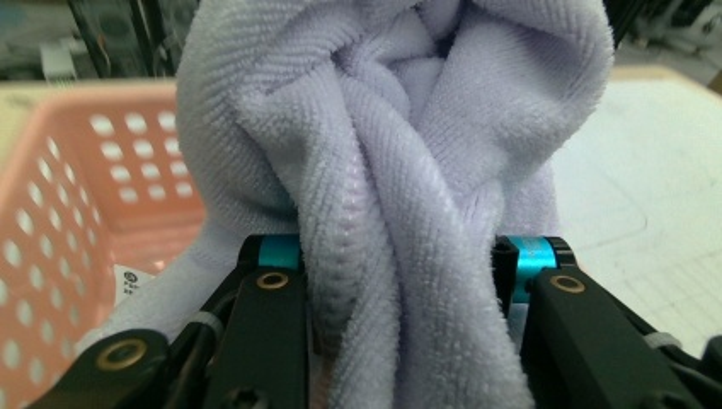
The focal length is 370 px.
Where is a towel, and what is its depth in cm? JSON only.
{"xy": [380, 115], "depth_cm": 7.2}
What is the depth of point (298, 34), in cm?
7.0
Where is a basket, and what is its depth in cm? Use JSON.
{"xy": [101, 207], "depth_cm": 21.0}
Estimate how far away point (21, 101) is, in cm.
29.2
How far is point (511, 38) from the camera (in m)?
0.078
